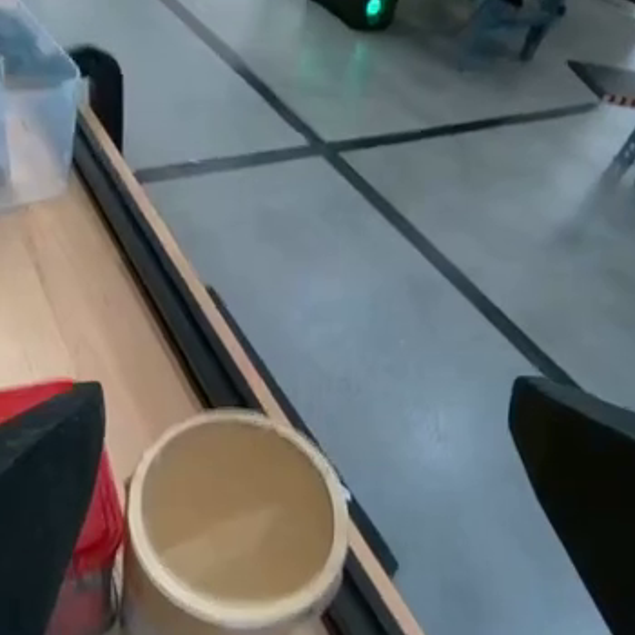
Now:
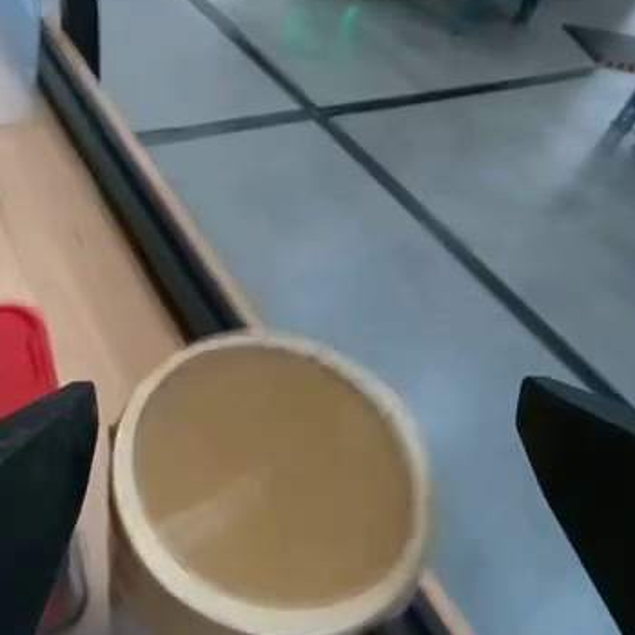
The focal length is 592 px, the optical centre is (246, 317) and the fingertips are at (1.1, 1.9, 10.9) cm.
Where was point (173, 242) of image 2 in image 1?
[188, 311]
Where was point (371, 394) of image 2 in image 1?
[312, 455]
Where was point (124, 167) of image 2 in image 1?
[145, 239]
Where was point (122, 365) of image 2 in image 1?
[145, 419]
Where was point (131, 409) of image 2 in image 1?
[141, 466]
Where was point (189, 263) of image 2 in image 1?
[203, 332]
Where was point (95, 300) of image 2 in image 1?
[121, 359]
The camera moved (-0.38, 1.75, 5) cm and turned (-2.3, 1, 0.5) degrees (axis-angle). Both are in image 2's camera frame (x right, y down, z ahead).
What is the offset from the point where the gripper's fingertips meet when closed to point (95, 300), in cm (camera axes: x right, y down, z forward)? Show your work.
Match in image 1: (121, 359)
Lens distortion: small
With the camera's turn undone = (121, 359) rotated by (2.3, -1, -0.5) degrees = (111, 336)
Shift in y = 336 - 300 = 36 px
Pixels from centre = 336 - 317 = 19 px
Depth = (focal length × move down - pixels from centre × move ahead) / shift = (592 × 1.75 - 19 × 5) / 36 = (1036 - 95) / 36 = 941 / 36 = 26.1 cm
Right of the camera = (x - centre x) × depth / focal length = (95 - 246) × 26.1 / 592 = -6.7 cm
Down from the camera = (y - centre y) × depth / focal length = (300 - 317) × 26.1 / 592 = -0.7 cm
From the fingertips = (right, down, depth) - fingertips = (-6.7, -0.7, 26.1) - (1.1, 1.9, 10.9) = (-7.8, -2.6, 15.2) cm
Between the fingers? no
